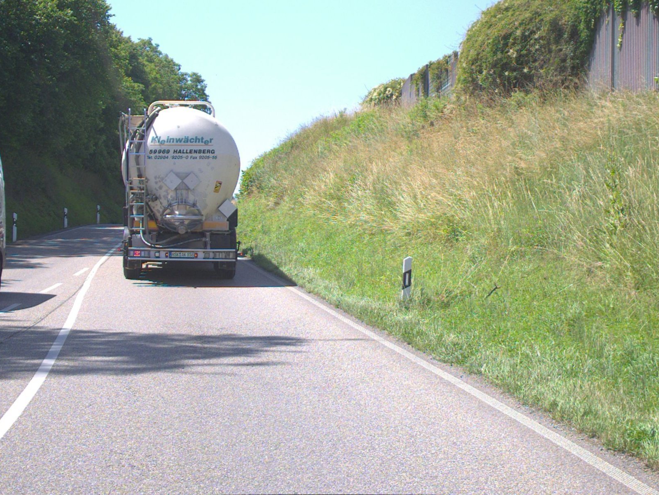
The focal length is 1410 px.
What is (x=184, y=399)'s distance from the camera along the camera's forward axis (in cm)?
1203

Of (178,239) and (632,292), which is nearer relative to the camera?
(632,292)

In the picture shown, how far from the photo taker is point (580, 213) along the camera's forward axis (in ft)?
72.3

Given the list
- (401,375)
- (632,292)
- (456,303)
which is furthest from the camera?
(456,303)

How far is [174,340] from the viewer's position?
17.5m

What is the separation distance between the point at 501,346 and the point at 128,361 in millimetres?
4055

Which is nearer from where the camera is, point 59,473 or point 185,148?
point 59,473

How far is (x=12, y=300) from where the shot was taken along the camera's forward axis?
81.1ft

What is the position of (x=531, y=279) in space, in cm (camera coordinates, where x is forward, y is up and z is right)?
(2121, -48, 303)

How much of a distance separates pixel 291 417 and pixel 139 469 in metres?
2.42

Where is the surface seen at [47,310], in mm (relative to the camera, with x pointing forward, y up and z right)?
(22844, -1010, -4562)

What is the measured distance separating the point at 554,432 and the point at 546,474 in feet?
5.49

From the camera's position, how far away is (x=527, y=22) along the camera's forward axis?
4111 centimetres

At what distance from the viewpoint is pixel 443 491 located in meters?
8.07

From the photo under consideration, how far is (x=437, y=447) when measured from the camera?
9498 millimetres

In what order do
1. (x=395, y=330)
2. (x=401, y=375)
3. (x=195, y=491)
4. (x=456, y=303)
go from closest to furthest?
(x=195, y=491) < (x=401, y=375) < (x=395, y=330) < (x=456, y=303)

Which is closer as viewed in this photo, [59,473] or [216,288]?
[59,473]

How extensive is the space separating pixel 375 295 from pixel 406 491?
15304 mm

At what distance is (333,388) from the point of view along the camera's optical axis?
42.0ft

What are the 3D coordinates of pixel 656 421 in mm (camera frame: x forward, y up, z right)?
(10007, -1223, 2316)

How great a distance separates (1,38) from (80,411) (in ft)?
153

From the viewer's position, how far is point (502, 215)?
25.4 m

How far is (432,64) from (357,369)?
48.7m
